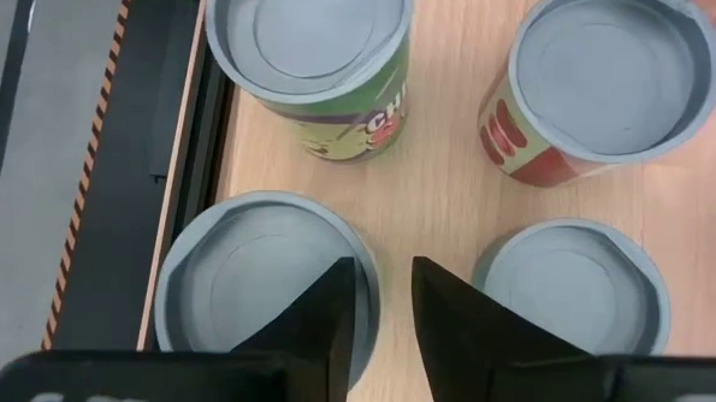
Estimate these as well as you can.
In image terms, which way, left or right, should the gripper shift to go from the red can at [583, 92] over to the green can at [312, 61]?
A: left
B: right
A
With a barrier placed midway between the red can at [583, 92] and the green can at [312, 61], which side of it in the image, right or left, would the arm reach to grab the red can at [583, 92]?
A: left
B: right
B
